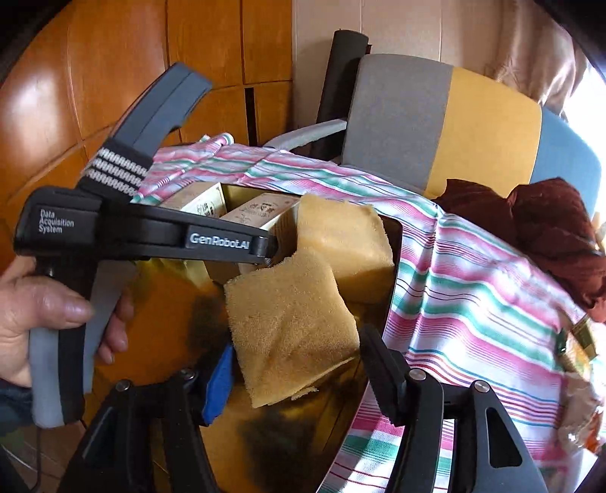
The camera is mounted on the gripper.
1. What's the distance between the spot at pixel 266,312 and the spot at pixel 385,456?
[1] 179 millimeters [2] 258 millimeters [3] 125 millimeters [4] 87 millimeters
3
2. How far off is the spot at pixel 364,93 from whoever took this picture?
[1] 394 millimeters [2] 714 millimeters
2
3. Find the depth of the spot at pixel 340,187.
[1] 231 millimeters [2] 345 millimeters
2
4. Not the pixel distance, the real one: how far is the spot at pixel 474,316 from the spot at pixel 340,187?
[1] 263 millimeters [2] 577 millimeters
1
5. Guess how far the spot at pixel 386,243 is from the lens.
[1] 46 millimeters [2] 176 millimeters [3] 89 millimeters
2
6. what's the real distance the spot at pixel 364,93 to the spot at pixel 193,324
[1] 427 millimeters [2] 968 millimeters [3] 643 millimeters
2
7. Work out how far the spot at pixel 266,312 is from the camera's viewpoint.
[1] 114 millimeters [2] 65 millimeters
1
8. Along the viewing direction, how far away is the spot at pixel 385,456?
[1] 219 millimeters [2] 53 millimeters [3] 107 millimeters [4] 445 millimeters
3
